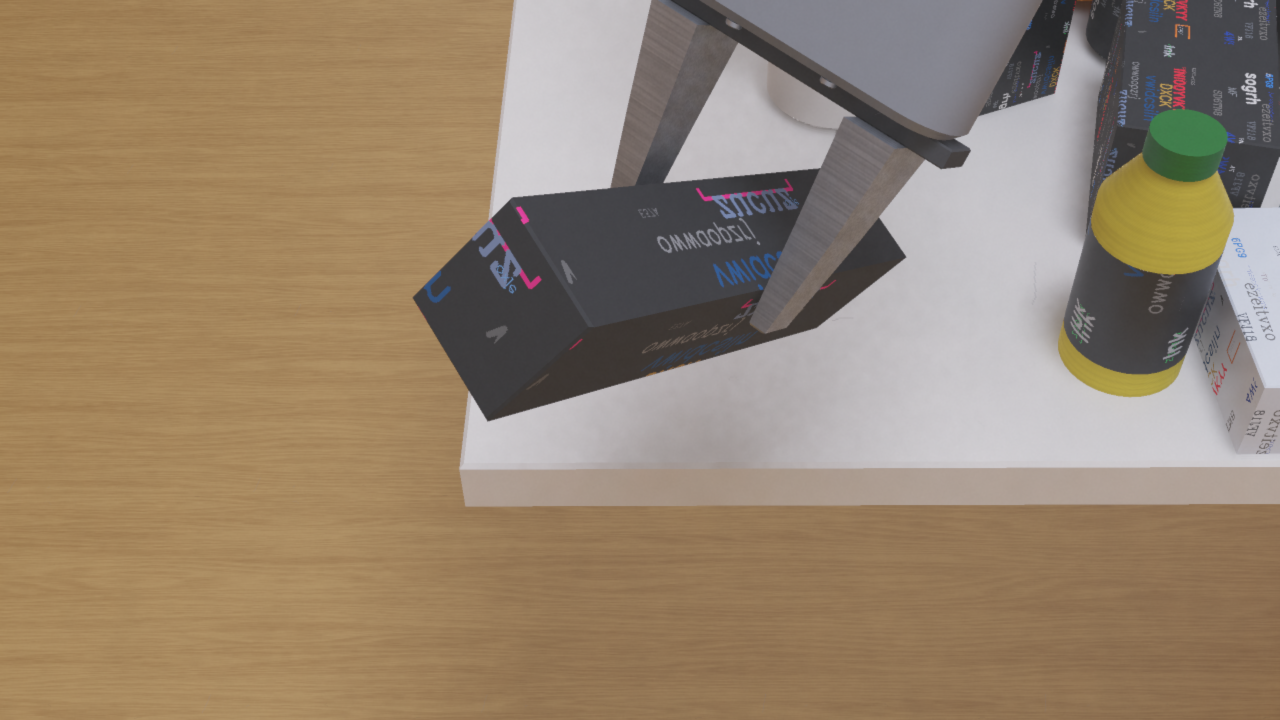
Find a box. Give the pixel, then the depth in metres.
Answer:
(625, 284), 0.386 metres

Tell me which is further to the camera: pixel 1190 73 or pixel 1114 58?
pixel 1114 58

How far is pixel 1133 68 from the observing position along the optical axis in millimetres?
711

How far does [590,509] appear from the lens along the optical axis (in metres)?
1.77

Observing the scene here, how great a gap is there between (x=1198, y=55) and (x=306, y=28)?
1951 mm

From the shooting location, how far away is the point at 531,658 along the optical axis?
163.0 cm

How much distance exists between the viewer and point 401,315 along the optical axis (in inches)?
78.47

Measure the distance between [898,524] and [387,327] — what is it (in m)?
0.71

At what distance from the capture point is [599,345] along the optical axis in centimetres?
38.4

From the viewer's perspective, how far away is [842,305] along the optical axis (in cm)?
53.0

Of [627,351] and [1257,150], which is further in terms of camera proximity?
[1257,150]

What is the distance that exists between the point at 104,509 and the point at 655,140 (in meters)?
1.50

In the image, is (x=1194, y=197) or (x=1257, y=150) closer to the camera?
(x=1194, y=197)

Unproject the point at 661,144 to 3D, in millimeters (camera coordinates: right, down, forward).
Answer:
(6, -65, 452)

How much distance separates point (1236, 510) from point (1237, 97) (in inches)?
46.24

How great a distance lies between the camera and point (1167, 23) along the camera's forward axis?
73.6cm

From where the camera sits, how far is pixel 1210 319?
2.209 ft

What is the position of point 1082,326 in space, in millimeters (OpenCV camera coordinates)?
(194, -15, 660)
